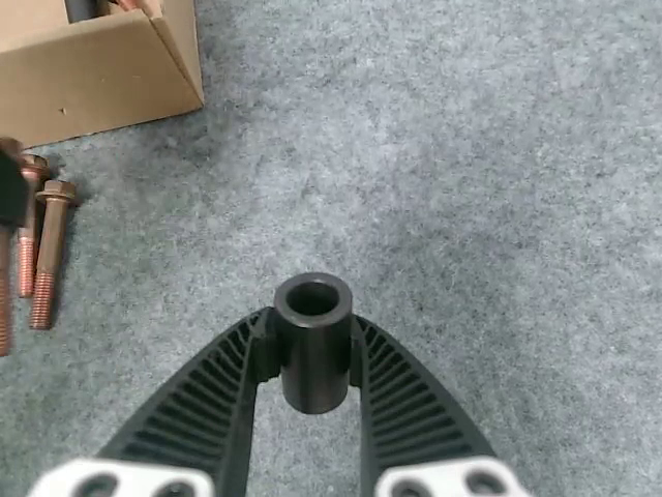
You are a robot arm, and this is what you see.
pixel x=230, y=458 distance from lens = 82 millimetres
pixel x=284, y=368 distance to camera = 123 millimetres
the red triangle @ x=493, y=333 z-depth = not in view
